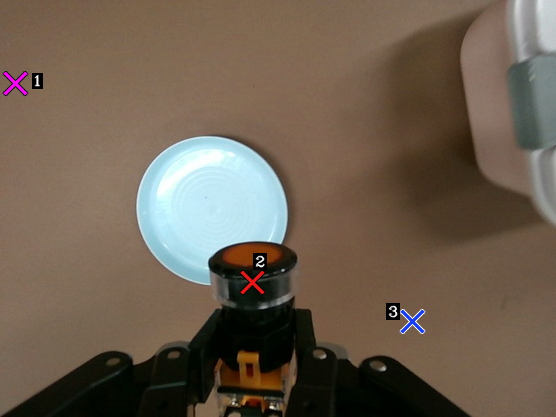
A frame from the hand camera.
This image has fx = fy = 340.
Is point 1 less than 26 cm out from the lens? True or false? false
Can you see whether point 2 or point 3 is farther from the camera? point 3
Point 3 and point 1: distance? 58.1 cm
